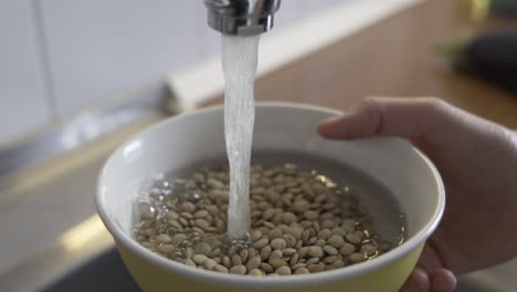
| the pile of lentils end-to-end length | 119 mm. |
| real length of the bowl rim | 133 mm. |
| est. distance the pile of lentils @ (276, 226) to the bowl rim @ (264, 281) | 85 mm. |
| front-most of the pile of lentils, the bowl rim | The bowl rim. |
